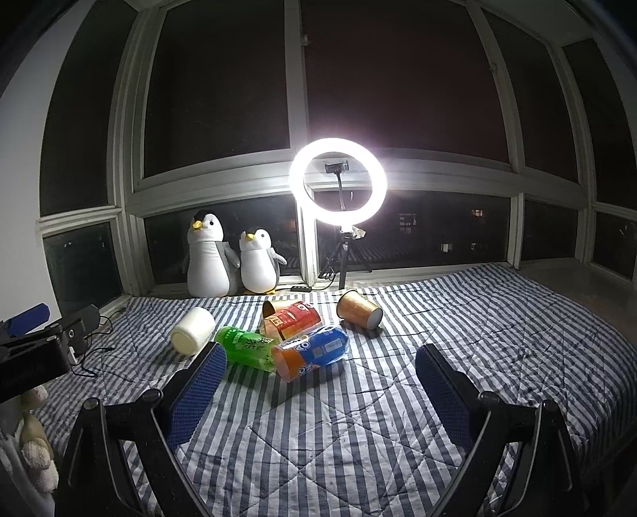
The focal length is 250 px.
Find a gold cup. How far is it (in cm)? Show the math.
Position in the image: (354, 308)
Opposite edges: (339, 299), (380, 320)
Size in the image = sqrt((380 - 339)^2 + (320 - 299)^2) = 46 px
True size: about 10.2 cm
Depth = focal length * true size / size in the image = 250 * 10.2 / 46 = 55.4 cm
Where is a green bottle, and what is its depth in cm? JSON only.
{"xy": [251, 348], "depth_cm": 39.6}
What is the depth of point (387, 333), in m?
0.503
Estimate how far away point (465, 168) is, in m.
0.719
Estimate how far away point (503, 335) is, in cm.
41.5
